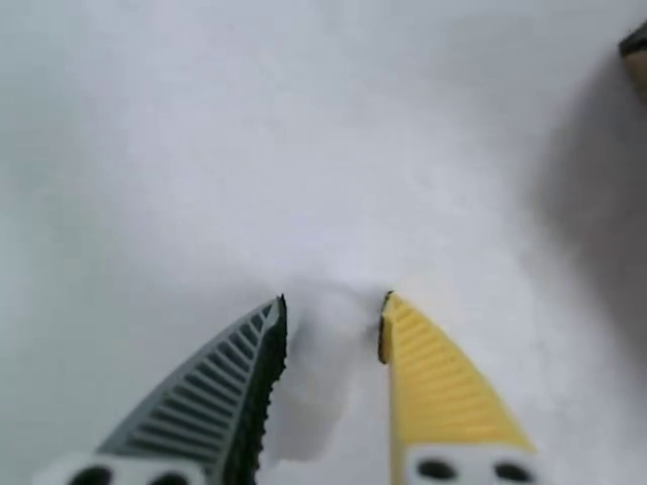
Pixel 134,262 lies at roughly 157 mm from the camera.
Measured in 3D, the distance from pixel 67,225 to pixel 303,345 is 91 mm.
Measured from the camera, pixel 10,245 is 158 mm away.
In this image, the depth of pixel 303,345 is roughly 158 mm.
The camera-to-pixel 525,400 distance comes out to 150 mm.
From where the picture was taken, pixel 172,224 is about 153 mm away.
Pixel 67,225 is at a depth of 157 mm.
